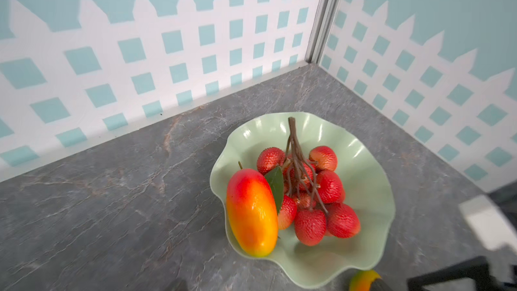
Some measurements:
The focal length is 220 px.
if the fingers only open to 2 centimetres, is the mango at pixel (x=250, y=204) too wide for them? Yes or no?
Yes
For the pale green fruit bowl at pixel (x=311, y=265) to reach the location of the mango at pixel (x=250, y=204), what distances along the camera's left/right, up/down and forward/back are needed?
Left by 6.0 centimetres, then up by 6.8 centimetres, then back by 4.2 centimetres
